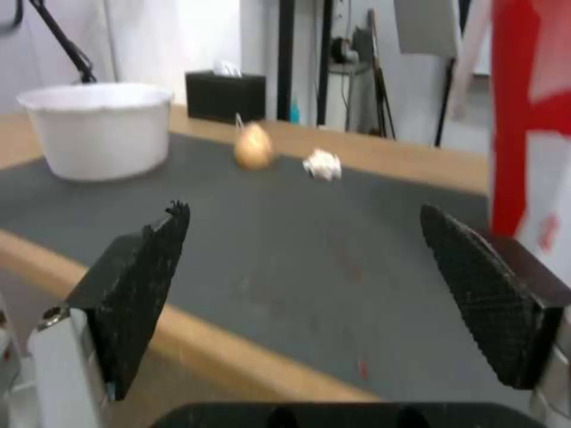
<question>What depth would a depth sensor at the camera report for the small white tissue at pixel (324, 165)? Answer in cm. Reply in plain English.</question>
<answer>Looks like 52.7cm.</answer>
